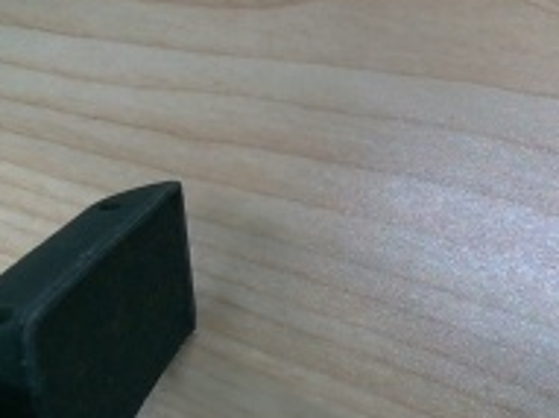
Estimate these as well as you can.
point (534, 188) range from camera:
7.1 centimetres.
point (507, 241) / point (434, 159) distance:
1.3 centimetres.
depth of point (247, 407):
6.7 centimetres.
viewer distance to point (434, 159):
7.5 centimetres.
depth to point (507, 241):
6.9 centimetres.
